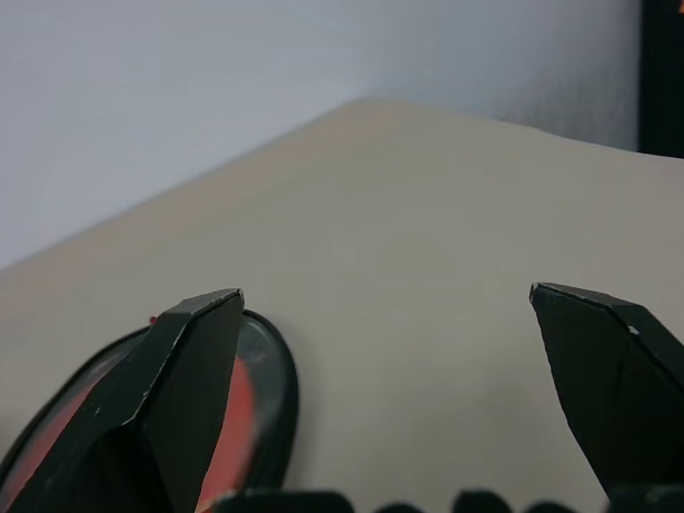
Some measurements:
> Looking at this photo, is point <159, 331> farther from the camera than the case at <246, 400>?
no
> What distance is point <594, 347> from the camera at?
approx. 80 millimetres
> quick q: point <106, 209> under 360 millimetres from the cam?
no
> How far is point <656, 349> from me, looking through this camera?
approx. 68 millimetres
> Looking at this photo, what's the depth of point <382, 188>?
approx. 402 millimetres
